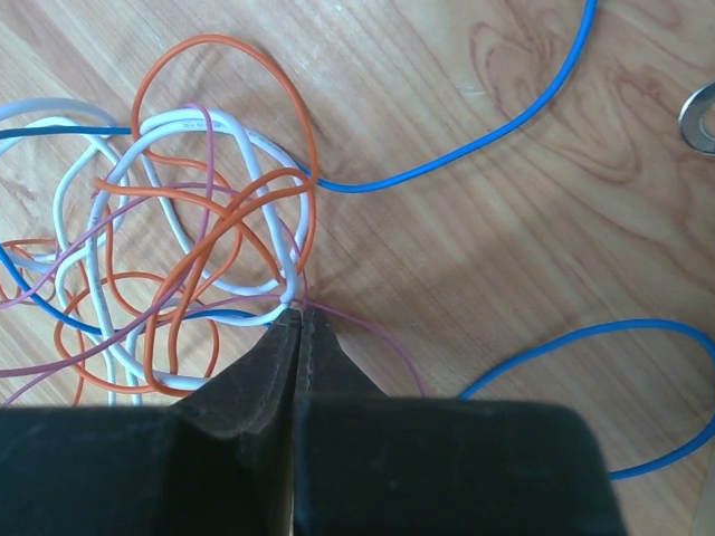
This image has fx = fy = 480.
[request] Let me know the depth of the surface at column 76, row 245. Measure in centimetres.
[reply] 15.6cm.
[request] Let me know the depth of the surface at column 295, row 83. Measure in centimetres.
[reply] 12.2cm.
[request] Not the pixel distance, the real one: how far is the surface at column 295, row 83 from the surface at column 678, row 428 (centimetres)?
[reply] 13.0cm.
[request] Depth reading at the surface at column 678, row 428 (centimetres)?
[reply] 12.6cm.
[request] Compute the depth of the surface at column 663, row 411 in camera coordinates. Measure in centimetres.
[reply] 12.5cm.
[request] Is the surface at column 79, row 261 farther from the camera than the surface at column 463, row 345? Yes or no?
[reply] Yes.
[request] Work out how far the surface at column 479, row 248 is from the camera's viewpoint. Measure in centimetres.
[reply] 12.4cm.
